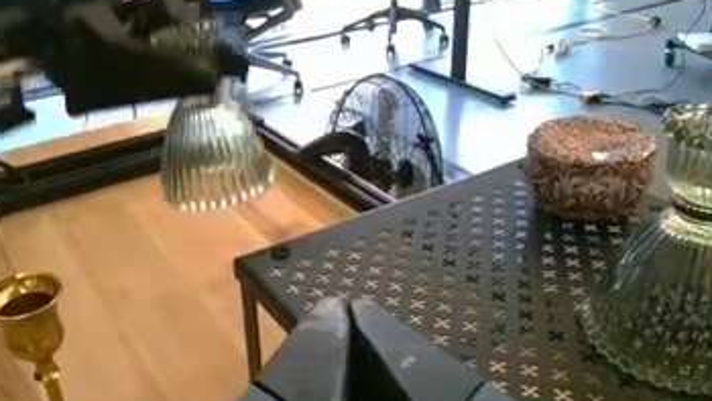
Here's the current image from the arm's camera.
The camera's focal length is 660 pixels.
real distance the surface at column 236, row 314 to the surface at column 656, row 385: 13 inches
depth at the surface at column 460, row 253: 13 inches
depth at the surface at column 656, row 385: 10 inches
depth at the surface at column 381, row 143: 74 inches
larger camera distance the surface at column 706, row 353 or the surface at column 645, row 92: the surface at column 645, row 92
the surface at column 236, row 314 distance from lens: 20 inches
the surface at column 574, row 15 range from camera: 184 inches
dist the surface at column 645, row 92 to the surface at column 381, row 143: 81 inches
